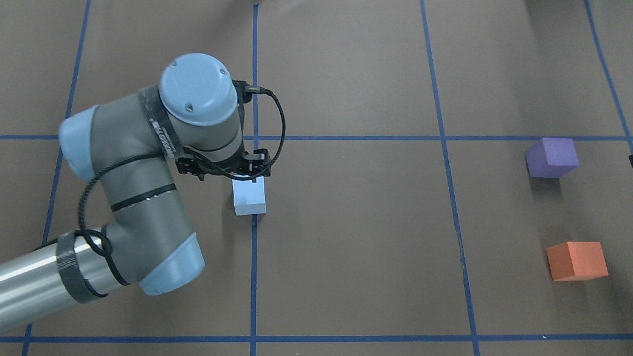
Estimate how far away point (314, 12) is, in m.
1.021
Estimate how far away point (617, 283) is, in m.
0.801
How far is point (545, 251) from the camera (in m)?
0.819
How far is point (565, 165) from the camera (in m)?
0.827
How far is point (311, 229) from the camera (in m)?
0.828
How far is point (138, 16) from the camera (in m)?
1.014
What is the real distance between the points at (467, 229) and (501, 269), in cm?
9.4
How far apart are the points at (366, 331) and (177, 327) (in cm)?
34.0
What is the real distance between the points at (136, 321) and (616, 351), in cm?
86.3
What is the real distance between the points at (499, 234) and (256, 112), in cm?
54.5
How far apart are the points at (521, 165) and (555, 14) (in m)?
0.434
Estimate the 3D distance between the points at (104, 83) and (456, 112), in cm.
77.7
